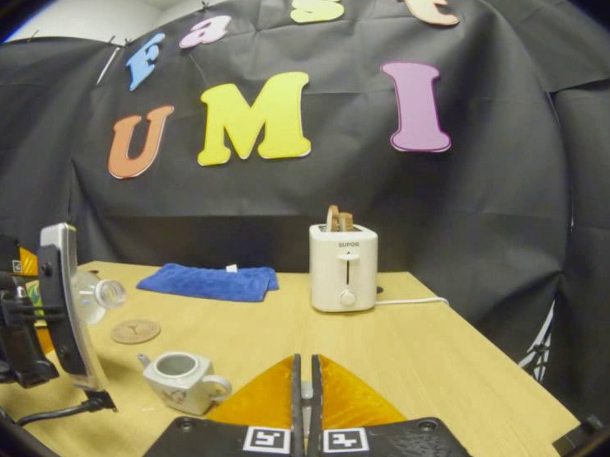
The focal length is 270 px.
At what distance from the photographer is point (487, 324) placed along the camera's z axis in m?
0.624

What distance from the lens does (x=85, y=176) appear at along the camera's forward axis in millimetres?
985

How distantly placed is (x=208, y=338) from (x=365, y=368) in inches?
9.67

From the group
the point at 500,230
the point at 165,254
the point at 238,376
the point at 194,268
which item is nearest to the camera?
the point at 238,376

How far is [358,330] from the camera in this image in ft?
1.350

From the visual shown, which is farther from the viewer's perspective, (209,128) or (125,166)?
(125,166)

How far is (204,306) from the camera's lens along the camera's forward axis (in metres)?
0.514

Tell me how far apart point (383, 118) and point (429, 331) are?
591 millimetres

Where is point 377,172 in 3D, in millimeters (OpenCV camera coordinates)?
(189, -172, 691)

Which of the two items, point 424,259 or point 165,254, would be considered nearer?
point 424,259

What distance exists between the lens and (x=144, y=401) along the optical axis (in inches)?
7.63

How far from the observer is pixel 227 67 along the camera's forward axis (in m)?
0.791

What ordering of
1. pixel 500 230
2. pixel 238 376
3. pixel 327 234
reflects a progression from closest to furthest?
pixel 238 376, pixel 327 234, pixel 500 230

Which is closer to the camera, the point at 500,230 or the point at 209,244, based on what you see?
the point at 500,230

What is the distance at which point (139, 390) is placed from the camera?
8.33 inches

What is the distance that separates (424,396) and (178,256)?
0.882 meters

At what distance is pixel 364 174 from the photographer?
2.304ft

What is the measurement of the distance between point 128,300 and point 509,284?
3.285ft

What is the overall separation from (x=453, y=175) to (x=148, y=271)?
100.1 centimetres

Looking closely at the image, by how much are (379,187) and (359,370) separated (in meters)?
0.538

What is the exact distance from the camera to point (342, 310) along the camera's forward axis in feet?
1.590

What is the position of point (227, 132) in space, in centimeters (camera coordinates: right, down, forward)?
(-24.5, -35.8, 80.1)

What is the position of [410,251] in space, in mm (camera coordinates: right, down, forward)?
(299, 68, 731)
